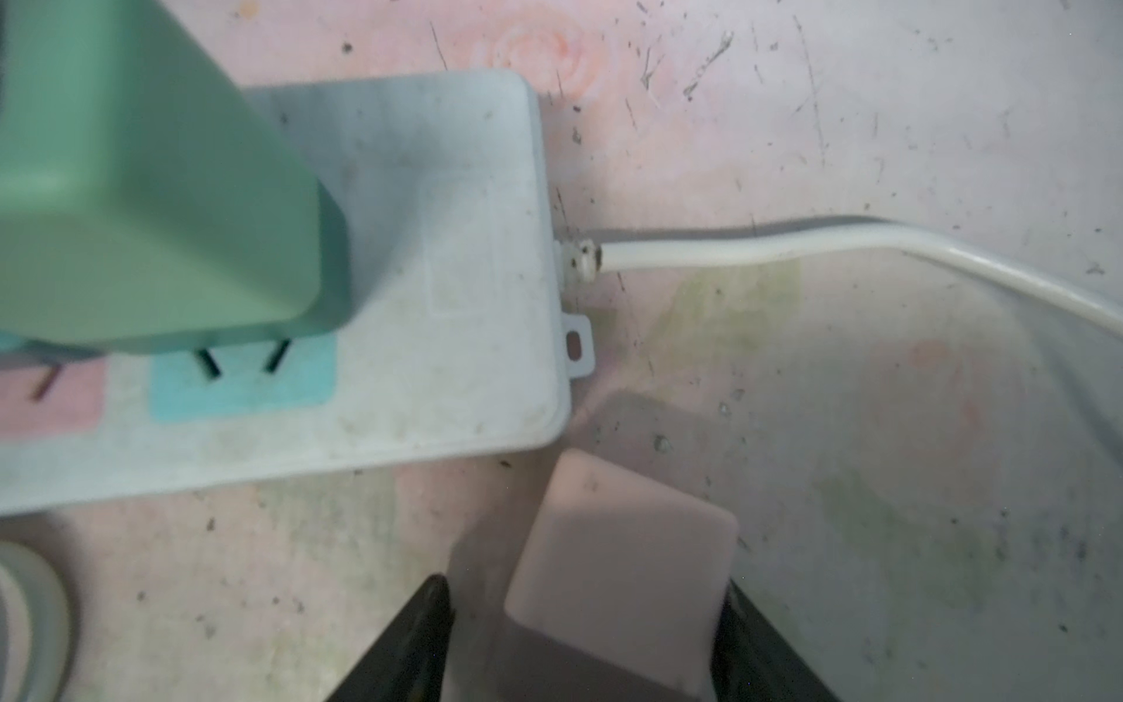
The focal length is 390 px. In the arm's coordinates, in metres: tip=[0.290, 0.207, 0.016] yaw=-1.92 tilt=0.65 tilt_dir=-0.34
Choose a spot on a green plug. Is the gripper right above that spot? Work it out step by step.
Green plug: pixel (152, 182)
Where the gripper would land: (566, 593)
Gap right in the picture: about -0.038 m
Gap up in the picture: about 0.055 m
Picture right, in the arm's axes = (cos(yaw), sin(yaw)) = (cos(-1.92), sin(-1.92)) = (-0.342, -0.940)
Picture up, in the arm's axes = (-sin(yaw), cos(yaw)) = (0.940, -0.342)
Move = gap right * picture right + gap up * picture up = -0.038 * (-0.342, -0.940) + 0.055 * (0.940, -0.342) = (0.065, 0.017) m
Goal = tip + move = (0.290, 0.207) + (0.065, 0.017) = (0.355, 0.224) m
Distance to move = sqrt(0.065^2 + 0.017^2) = 0.067 m
Lined up (within 0.02 m)? 0.067 >= 0.02, so no
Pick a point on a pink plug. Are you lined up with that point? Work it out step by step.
Pink plug: pixel (620, 559)
Where the gripper would land: (566, 593)
Gap right in the picture: about 0.010 m
Gap up in the picture: about 0.012 m
Picture right, in the arm's axes = (cos(yaw), sin(yaw)) = (cos(-1.92), sin(-1.92)) = (-0.342, -0.940)
Picture up, in the arm's axes = (-sin(yaw), cos(yaw)) = (0.940, -0.342)
Move = gap right * picture right + gap up * picture up = 0.010 * (-0.342, -0.940) + 0.012 * (0.940, -0.342) = (0.008, -0.014) m
Goal = tip + move = (0.290, 0.207) + (0.008, -0.014) = (0.298, 0.193) m
Distance to move = sqrt(0.008^2 + (-0.014)^2) = 0.016 m
Lined up (within 0.02 m)? 0.016 < 0.02, so yes
